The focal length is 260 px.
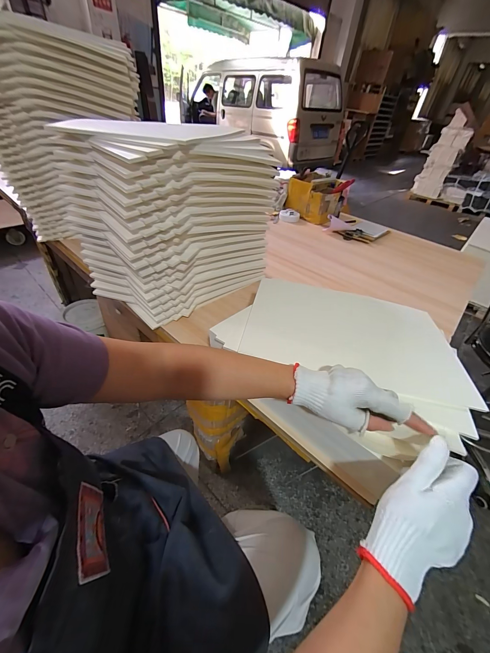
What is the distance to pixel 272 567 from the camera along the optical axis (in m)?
0.405

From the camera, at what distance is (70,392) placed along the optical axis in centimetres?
29.0

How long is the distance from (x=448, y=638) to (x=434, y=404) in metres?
1.303

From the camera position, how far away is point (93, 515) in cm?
29.0

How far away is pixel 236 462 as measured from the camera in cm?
127.0

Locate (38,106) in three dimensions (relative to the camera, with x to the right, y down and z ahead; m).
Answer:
(-0.532, -0.566, 0.676)

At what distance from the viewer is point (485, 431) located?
140.7 cm

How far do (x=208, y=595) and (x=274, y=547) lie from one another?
11.4 centimetres

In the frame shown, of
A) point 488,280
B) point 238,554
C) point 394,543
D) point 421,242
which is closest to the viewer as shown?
point 394,543

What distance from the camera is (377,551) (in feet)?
0.833

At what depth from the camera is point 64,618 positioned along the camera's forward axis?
0.201 metres

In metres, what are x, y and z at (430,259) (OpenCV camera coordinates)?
(0.789, -0.287, 1.119)

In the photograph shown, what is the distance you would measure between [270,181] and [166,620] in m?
0.816

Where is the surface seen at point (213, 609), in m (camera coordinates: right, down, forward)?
(-0.046, 0.409, 0.379)

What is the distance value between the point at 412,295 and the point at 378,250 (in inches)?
13.05

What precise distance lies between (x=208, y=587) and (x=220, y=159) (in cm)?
72.1

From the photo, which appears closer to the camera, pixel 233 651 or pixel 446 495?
pixel 446 495

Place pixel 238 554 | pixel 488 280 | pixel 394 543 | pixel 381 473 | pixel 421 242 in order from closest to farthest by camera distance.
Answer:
pixel 394 543 → pixel 381 473 → pixel 238 554 → pixel 488 280 → pixel 421 242

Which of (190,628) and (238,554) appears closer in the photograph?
(190,628)

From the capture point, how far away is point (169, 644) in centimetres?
35.7

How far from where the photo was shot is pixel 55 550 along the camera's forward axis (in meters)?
0.201

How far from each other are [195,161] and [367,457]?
0.549 m

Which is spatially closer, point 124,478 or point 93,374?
point 93,374
